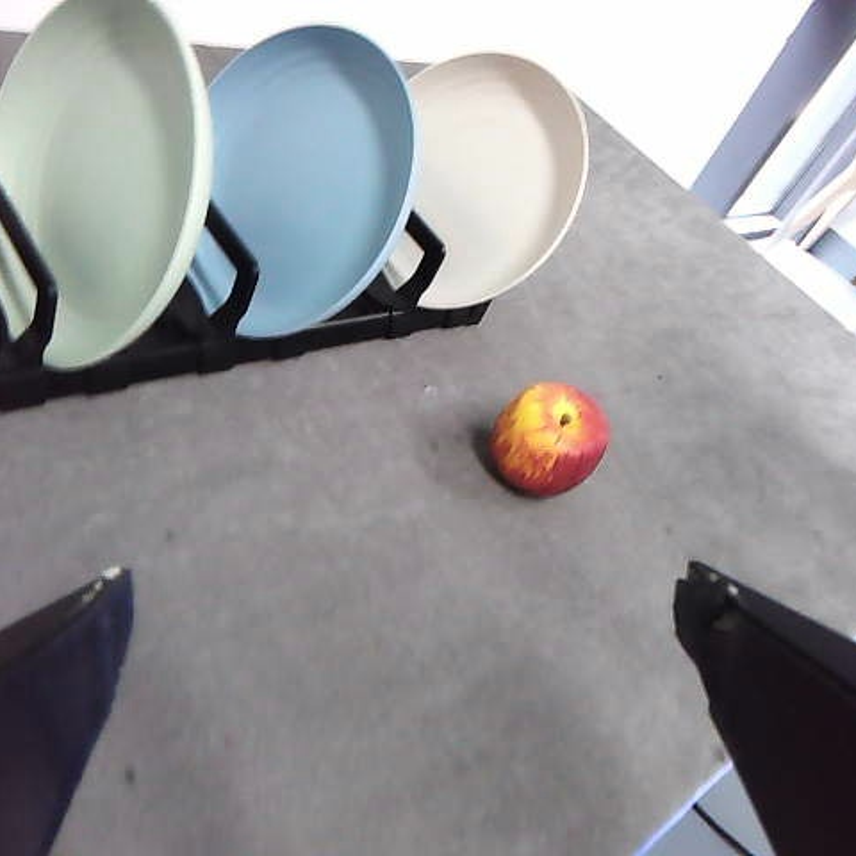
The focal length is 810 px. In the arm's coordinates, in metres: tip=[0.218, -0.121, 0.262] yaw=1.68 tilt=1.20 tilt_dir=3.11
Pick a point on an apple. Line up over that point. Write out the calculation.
Apple: at (551, 432)
Spot straight below the gripper: below the picture
Error right in the picture ≈ 0.167 m
Error up in the picture ≈ 0.296 m
Picture right, in the arm's axes = (cos(yaw), sin(yaw)) = (cos(1.68), sin(1.68)) = (-0.109, 0.994)
Picture up, in the arm's axes = (-sin(yaw), cos(yaw)) = (-0.994, -0.109)
Move = error right * picture right + error up * picture up = 0.167 * (-0.109, 0.994) + 0.296 * (-0.994, -0.109) = (-0.312, 0.134) m
Target = tip + move = (0.218, -0.121) + (-0.312, 0.134) = (-0.094, 0.013) m
Distance to move = sqrt((-0.312)^2 + 0.134^2) = 0.340 m
Lined up to begin with (within 0.02 m)? 0.340 >= 0.02, so no
